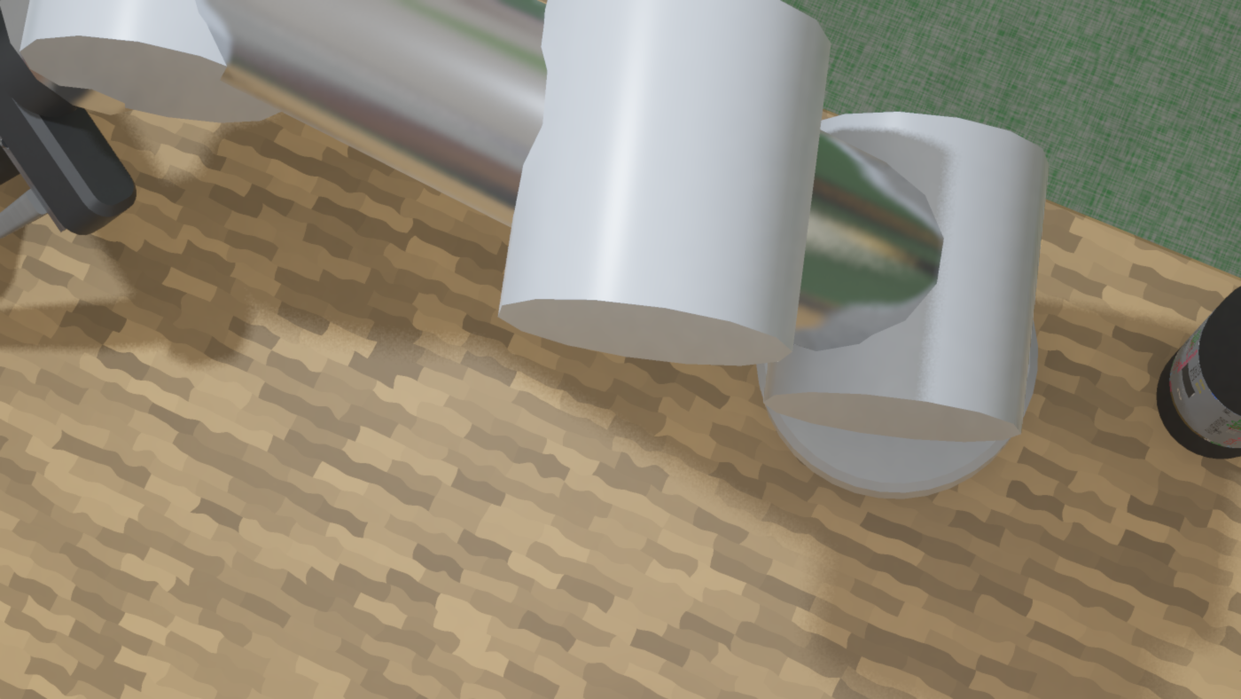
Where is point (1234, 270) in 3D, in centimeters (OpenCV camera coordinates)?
(54.1, -6.9, 171.8)

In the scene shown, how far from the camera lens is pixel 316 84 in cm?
71.2

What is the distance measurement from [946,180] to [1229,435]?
8.92 inches

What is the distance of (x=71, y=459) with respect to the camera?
101.1 cm

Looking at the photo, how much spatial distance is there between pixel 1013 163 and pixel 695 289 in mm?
191

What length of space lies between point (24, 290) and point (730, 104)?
52.7cm

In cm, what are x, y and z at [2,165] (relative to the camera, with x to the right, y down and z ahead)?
(-31.4, -9.3, 99.0)

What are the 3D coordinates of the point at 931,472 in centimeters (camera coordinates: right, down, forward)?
(14.8, 5.8, 92.6)

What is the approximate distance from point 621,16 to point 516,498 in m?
0.385

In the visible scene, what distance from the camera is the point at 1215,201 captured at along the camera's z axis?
1.731 metres

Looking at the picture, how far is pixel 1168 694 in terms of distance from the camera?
0.929 m

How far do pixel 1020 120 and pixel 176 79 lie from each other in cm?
113.8

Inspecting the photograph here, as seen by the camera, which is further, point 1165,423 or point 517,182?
point 1165,423

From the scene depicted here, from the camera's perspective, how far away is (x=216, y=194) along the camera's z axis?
3.377 ft

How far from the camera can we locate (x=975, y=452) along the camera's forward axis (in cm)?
92.6

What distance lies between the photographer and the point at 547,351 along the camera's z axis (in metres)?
0.994

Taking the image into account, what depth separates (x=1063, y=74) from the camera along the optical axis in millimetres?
1768

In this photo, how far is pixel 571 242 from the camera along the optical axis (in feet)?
2.094

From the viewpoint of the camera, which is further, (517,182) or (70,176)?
(70,176)

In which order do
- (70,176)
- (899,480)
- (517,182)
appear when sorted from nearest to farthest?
(517,182), (70,176), (899,480)

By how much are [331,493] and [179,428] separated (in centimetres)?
8.8

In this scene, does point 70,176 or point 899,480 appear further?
point 899,480

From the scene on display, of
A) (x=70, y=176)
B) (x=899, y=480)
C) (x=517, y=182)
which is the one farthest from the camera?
(x=899, y=480)
